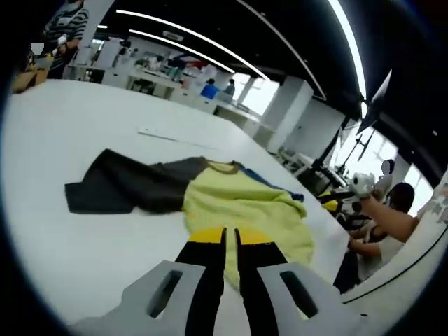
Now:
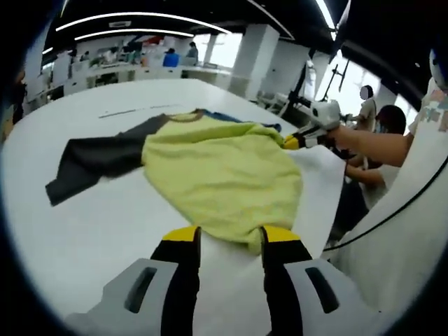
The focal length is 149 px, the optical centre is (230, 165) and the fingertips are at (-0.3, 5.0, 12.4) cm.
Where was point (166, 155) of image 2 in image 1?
[205, 207]
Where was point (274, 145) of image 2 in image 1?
[298, 218]
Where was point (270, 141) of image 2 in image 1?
[295, 214]
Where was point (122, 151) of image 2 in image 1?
[164, 189]
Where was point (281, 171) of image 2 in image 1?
[298, 242]
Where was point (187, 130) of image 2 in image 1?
[225, 185]
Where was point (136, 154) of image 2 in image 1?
[178, 198]
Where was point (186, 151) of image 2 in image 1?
[223, 207]
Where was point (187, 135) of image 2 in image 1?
[225, 190]
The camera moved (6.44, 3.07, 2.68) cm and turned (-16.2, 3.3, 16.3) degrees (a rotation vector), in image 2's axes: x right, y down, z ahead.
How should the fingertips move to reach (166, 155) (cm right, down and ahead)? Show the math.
Same point in image 1: (205, 207)
Lens distortion: too large to triangulate
Depth by eye ~ 24.3 cm
Right of the camera ~ -11.0 cm
Down from the camera ~ -1.7 cm
Offset = (right, down, depth) - fingertips = (-11.0, -1.7, 24.3) - (-0.3, 5.0, 12.4) = (-10.7, -6.7, 11.9) cm
Between the fingers? no
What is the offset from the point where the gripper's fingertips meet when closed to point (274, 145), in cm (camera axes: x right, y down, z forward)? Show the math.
Same point in image 1: (298, 218)
Lens distortion: too large to triangulate
Depth by eye ~ 33.1 cm
Right of the camera ~ 10.2 cm
Down from the camera ~ -4.6 cm
Offset = (right, down, depth) - fingertips = (10.2, -4.6, 33.1) - (-0.3, 5.0, 12.4) = (10.5, -9.6, 20.7) cm
Between the fingers? no
